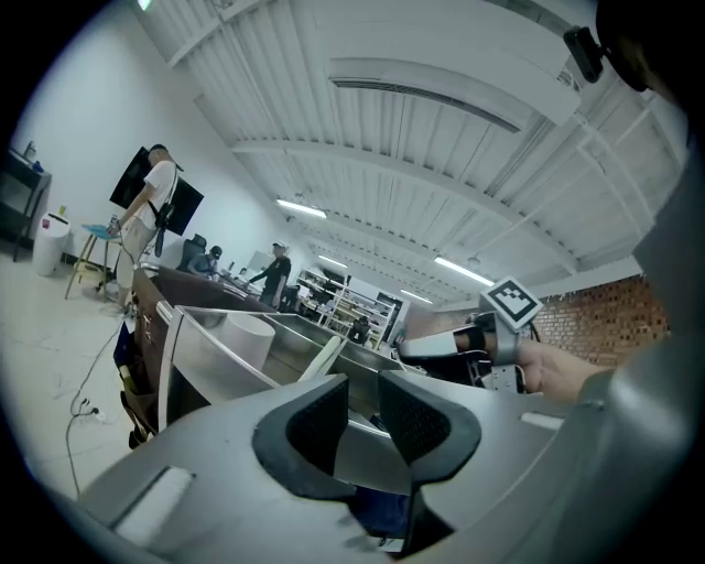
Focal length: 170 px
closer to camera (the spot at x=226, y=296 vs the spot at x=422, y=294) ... The spot at x=226, y=296.
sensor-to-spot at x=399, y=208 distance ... 246 centimetres.
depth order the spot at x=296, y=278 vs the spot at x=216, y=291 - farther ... The spot at x=296, y=278.
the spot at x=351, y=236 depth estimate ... 382 centimetres.
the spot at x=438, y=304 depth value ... 375 centimetres.
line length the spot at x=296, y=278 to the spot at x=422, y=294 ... 314 centimetres.
